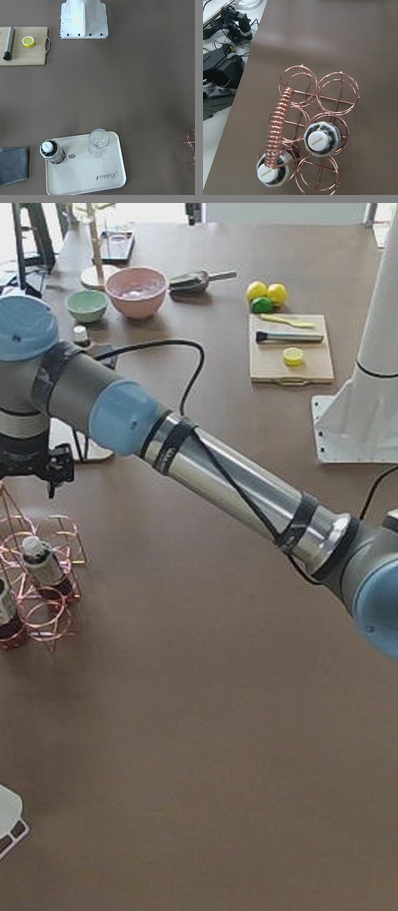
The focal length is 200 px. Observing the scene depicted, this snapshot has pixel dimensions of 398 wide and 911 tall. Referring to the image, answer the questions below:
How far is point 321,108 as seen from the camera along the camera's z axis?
0.519 metres

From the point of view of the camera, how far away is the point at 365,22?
0.542 metres

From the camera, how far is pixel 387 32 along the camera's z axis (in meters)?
0.526

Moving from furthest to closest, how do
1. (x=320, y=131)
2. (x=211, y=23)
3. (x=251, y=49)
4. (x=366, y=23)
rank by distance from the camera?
(x=211, y=23)
(x=251, y=49)
(x=366, y=23)
(x=320, y=131)

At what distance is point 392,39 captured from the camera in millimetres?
520

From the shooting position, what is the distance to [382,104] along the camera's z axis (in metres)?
0.498

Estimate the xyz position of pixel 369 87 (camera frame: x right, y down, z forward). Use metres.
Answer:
(0.173, -0.026, 0.511)

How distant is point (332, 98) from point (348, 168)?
0.575 ft

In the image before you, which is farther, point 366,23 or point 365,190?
point 366,23

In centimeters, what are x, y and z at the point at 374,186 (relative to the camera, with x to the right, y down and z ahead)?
(17.4, 20.7, 47.1)

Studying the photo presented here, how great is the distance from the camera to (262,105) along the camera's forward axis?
0.553m

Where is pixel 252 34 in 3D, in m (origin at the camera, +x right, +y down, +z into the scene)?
(-0.175, -0.231, 0.710)

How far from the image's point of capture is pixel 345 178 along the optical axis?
48.5 cm

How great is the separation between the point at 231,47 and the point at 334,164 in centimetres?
52.0

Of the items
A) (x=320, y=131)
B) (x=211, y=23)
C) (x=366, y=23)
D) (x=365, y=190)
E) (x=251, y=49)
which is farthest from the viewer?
(x=211, y=23)

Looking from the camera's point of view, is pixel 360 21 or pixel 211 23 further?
pixel 211 23

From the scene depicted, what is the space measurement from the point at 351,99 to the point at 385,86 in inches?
3.43

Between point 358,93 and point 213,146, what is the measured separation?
0.509 metres

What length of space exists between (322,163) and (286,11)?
17.55 inches

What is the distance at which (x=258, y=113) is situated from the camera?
1.806ft

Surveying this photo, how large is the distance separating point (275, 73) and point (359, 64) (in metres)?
0.230

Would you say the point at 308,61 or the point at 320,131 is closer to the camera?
the point at 320,131

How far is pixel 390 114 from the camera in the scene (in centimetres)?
49.1
